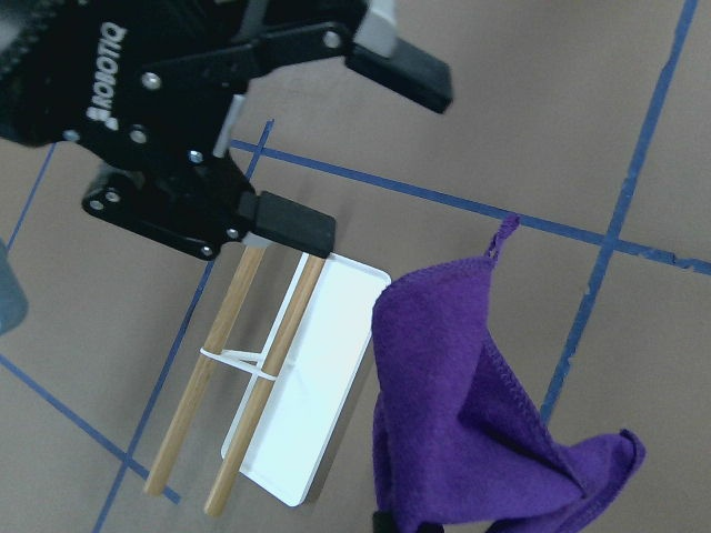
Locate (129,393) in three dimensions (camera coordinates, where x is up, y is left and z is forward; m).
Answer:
(-0.159, 0.280, 0.632)

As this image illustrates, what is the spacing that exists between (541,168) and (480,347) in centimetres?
35.8

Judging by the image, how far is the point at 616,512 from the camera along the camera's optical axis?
1.273 feet

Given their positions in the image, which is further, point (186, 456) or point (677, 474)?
point (186, 456)

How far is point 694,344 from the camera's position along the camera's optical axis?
15.41 inches

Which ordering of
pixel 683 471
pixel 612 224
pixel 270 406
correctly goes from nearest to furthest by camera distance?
pixel 683 471
pixel 612 224
pixel 270 406

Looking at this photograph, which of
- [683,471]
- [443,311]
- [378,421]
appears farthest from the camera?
[683,471]

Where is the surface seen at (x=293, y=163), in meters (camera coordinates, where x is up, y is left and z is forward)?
(0.119, 0.074, 0.604)

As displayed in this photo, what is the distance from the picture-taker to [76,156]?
79.2 cm

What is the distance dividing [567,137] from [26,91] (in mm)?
428

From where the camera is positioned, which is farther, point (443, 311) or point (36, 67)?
point (36, 67)

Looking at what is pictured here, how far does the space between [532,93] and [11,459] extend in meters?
0.797

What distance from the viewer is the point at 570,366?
1.395 ft

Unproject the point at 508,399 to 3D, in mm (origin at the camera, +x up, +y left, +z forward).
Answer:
(-45, -50, 170)

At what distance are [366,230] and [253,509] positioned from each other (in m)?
0.307

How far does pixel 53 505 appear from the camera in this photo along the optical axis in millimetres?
644

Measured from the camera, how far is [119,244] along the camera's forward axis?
70.0 centimetres

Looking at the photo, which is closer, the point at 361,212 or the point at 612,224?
the point at 612,224

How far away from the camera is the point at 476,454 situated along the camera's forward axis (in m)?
0.164

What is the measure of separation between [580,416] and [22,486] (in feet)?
2.285

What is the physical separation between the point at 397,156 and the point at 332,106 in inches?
4.42

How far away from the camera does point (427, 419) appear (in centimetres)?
15.5

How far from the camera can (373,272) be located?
522 millimetres
